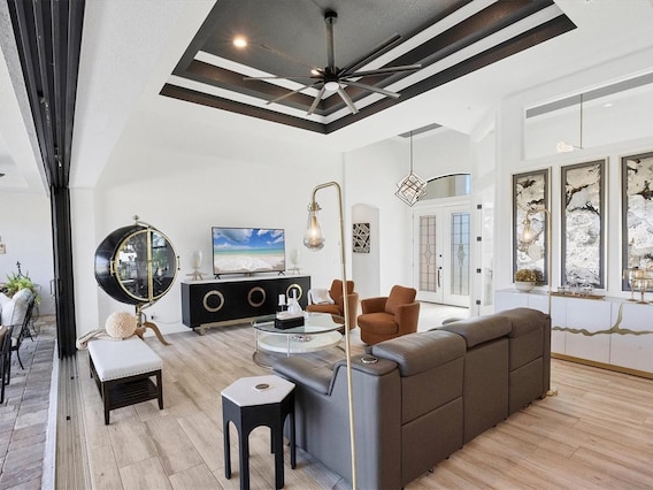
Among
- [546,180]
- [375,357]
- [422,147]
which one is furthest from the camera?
[422,147]

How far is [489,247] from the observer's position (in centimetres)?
636

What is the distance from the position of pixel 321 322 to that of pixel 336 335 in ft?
1.24

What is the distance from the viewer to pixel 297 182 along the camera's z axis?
7.32 metres

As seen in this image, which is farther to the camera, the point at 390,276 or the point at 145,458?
the point at 390,276

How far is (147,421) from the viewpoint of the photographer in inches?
115

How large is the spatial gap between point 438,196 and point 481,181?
7.89 feet

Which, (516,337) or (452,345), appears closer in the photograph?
(452,345)

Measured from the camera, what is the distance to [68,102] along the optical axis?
224 cm

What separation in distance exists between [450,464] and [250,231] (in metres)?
5.08

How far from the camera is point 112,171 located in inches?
211

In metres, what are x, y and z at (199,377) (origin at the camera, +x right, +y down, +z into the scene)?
(-1.38, 1.45, 3.87)

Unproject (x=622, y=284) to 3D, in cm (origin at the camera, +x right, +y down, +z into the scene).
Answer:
(337, 45, 405)

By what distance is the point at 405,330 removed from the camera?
4636 millimetres

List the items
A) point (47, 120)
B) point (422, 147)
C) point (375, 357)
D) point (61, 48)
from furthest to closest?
point (422, 147), point (47, 120), point (375, 357), point (61, 48)

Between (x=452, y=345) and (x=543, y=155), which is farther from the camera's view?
(x=543, y=155)

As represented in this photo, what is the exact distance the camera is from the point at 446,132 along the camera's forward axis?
7910 mm

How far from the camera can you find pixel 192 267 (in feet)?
19.7

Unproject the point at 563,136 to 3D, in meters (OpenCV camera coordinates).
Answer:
(3.29, -1.51, 4.94)

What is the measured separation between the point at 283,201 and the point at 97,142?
4167 mm

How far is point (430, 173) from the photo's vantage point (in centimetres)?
830

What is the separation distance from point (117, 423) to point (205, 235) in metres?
3.74

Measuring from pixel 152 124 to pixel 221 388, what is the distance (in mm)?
4105
